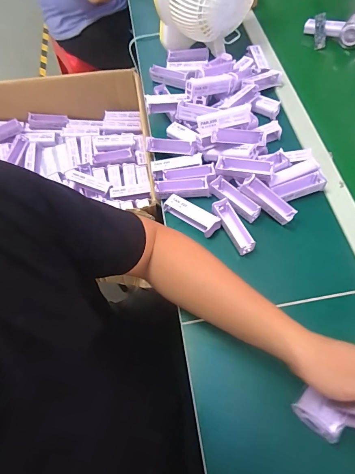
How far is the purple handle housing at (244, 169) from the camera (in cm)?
54.9
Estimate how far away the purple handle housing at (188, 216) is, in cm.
56.1
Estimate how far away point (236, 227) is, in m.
0.52
